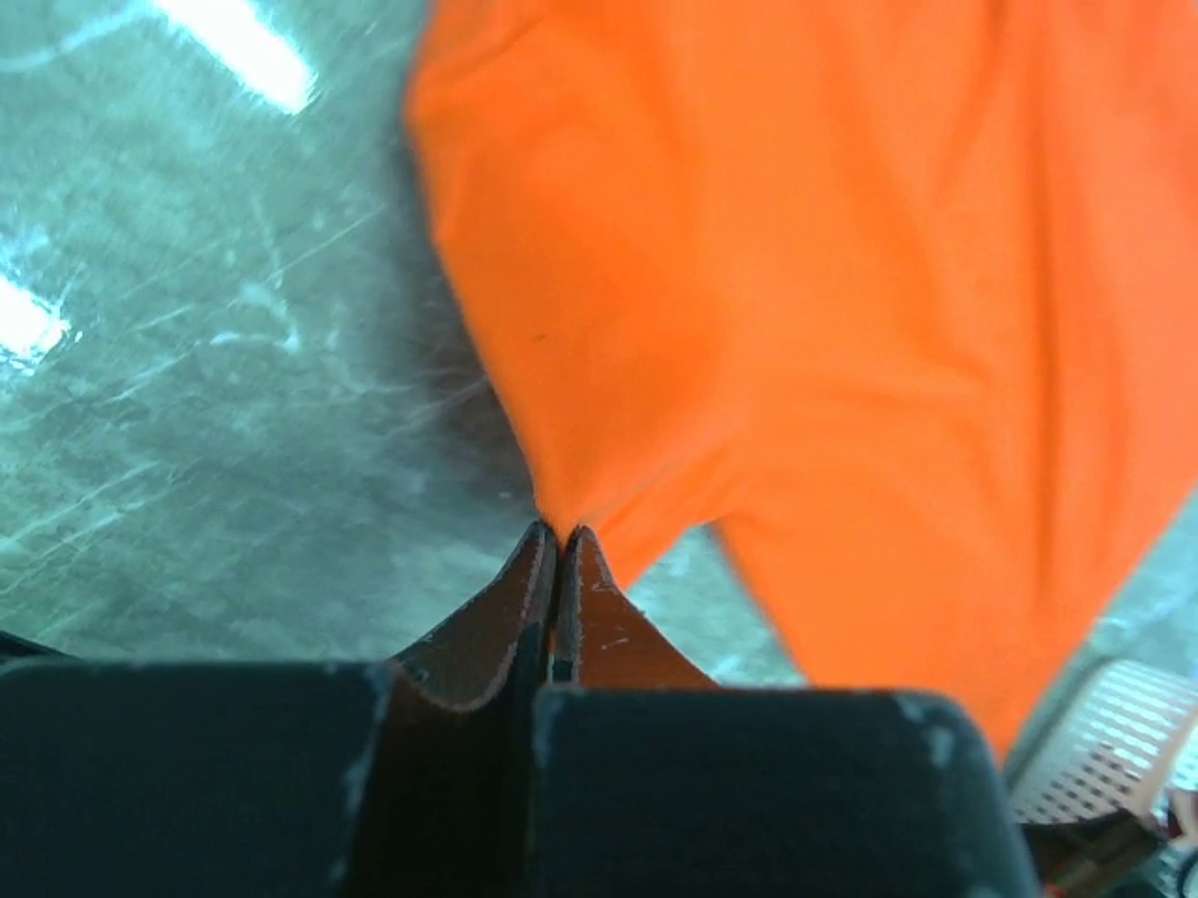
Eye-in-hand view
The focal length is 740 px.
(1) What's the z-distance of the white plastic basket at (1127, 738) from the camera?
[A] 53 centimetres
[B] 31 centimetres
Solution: A
